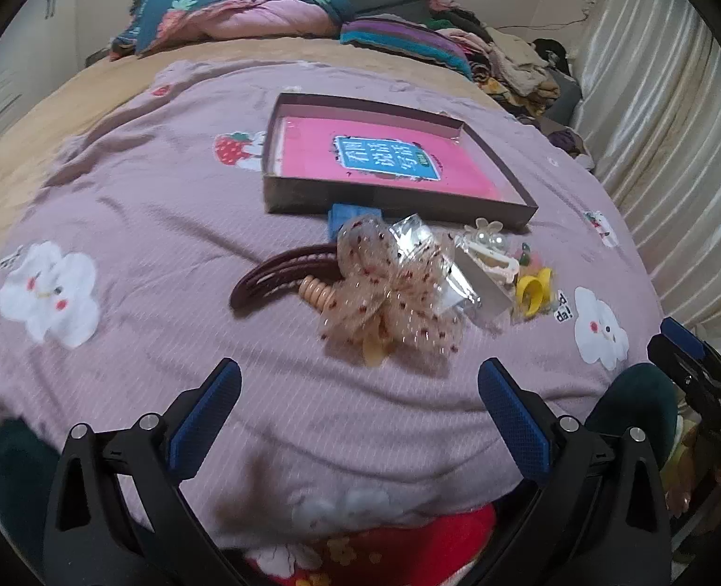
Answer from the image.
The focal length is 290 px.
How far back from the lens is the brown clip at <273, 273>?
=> approximately 18.5 cm
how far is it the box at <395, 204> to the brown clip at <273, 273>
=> approximately 12.9 cm
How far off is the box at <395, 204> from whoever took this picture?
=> approximately 25.1 cm
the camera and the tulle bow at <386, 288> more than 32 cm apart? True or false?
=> false
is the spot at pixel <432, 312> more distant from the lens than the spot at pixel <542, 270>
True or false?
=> false
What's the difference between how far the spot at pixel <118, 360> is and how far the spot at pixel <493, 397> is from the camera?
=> approximately 4.7 cm
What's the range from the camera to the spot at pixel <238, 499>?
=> approximately 12.8 cm
